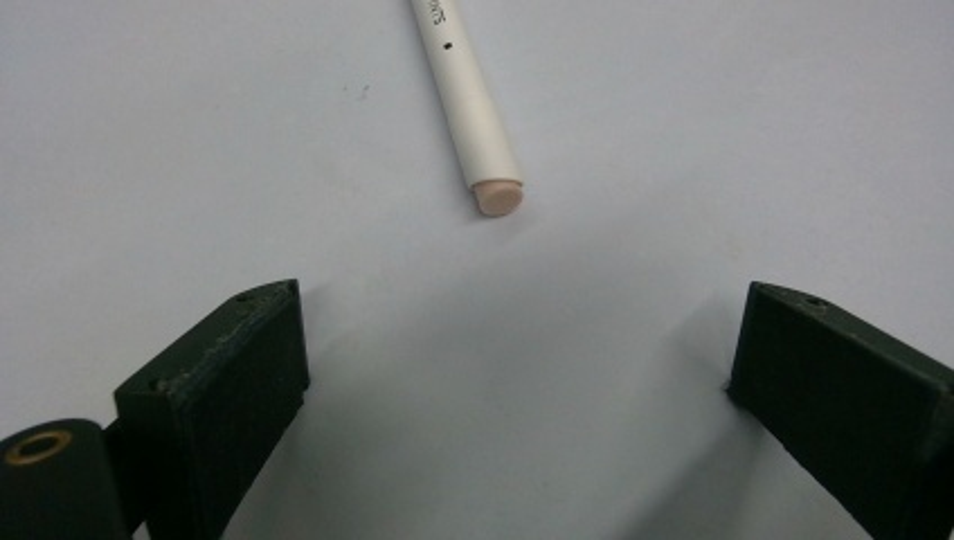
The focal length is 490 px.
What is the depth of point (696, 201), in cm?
12.1
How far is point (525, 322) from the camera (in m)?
0.107
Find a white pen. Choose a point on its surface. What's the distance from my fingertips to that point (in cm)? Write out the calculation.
Where the fingertips would meet: pixel (518, 302), depth ≈ 11.4 cm
White pen: pixel (484, 154), depth ≈ 11.3 cm
Ahead = object depth − fingertip depth = 11.3 − 11.4 = -0.1 cm
Right of the fingertips ≈ -0.8 cm
Down from the fingertips ≈ -3.4 cm
Total distance = √(ahead² + right² + down²) = √((-0.1)² + (-0.8)² + (-3.4)²) = 3.5 cm
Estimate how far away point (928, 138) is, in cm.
13.0
